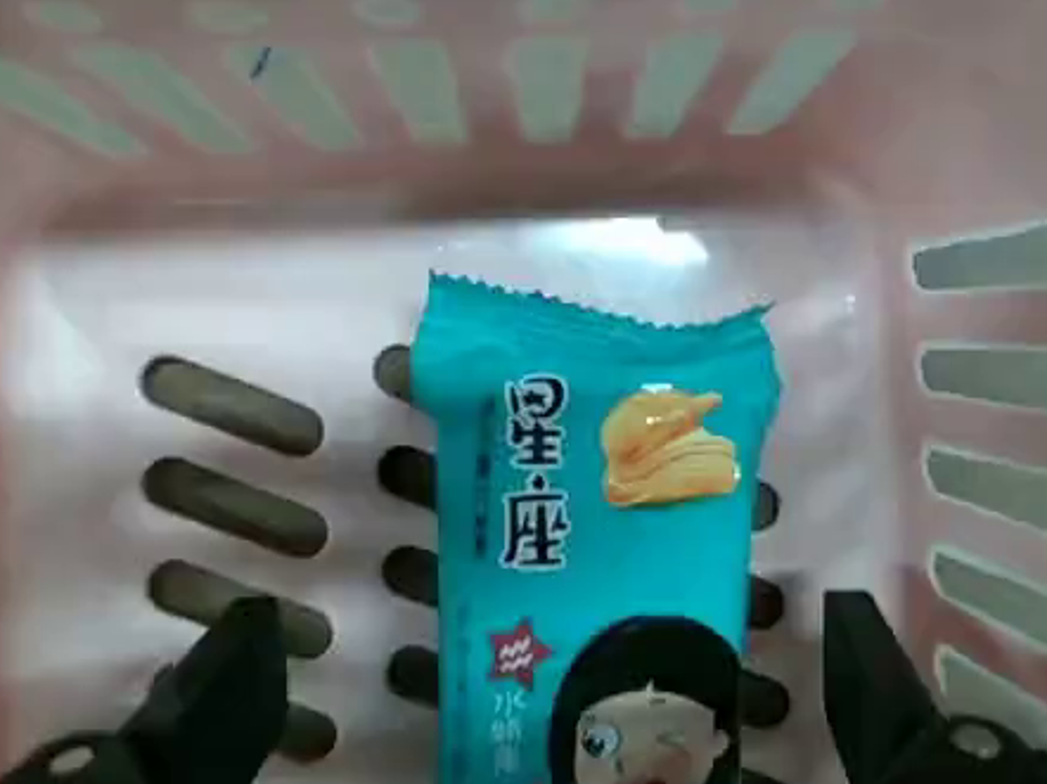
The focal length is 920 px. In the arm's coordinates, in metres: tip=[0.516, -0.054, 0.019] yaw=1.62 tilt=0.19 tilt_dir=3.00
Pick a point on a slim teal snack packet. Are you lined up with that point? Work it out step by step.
Slim teal snack packet: at (588, 586)
Going straight down, the gripper lands at: (561, 600)
Gap right in the image ≈ 0.004 m
Gap up in the image ≈ 0.009 m
Image right, in the arm's axes = (cos(yaw), sin(yaw)) = (cos(1.62), sin(1.62)) = (-0.049, 0.999)
Image up, in the arm's axes = (-sin(yaw), cos(yaw)) = (-0.999, -0.049)
Move = gap right · image right + gap up · image up = 0.004 · (-0.049, 0.999) + 0.009 · (-0.999, -0.049) = (-0.009, 0.004) m
Goal = tip + move = (0.516, -0.054) + (-0.009, 0.004) = (0.507, -0.050) m
Length of the move = √((-0.009)² + 0.004²) = 0.010 m
Lined up (within 0.02 m)? 0.010 < 0.02, so yes
